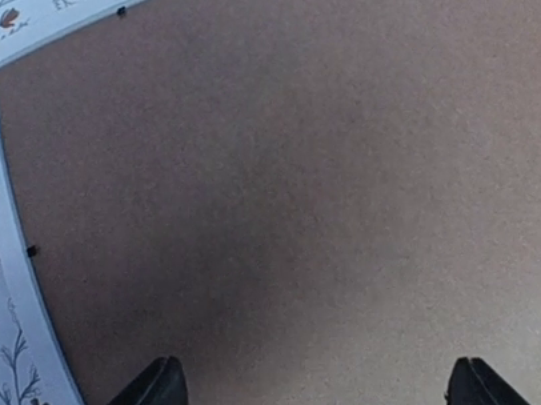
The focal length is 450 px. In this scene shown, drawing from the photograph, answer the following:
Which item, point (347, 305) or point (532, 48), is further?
point (532, 48)

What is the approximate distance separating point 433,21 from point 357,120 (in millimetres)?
81

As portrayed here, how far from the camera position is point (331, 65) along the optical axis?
0.757ft

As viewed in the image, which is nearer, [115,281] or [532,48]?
[115,281]

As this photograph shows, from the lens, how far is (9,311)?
0.679ft

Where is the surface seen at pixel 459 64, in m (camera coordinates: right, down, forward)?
(0.105, -0.076, 0.230)

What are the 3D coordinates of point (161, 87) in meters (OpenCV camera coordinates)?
(-0.058, -0.059, 0.230)

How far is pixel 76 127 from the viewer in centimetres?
22.6

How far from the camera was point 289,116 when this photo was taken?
0.225 m

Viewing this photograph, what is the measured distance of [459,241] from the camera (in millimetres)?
210

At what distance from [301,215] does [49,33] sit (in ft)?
0.599

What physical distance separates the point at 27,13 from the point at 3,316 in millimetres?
180

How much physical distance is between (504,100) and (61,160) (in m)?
0.243

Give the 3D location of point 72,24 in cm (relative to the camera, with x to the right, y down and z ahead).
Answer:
(-12.0, -10.2, 23.9)

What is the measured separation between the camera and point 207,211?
216mm

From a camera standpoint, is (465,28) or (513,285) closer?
(513,285)

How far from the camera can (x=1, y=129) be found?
0.744ft

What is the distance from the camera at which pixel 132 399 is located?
0.262 feet

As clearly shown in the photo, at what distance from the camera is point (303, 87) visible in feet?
0.749

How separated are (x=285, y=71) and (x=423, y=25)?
0.086 metres

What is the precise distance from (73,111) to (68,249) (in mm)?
74
